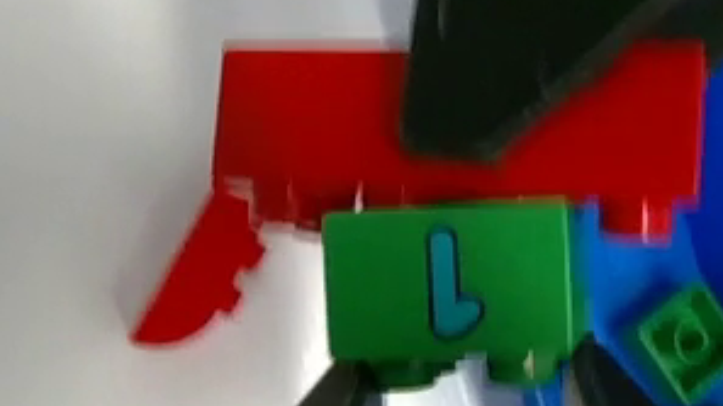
1. The green brick @ column 432, row 285: how long?
~33 millimeters
2. The green brick @ column 432, row 285 less wide than 40 millimeters? (Y/N)
Y
3. how far away is the green brick @ column 432, row 285 from the camera in this shot
~120 millimeters
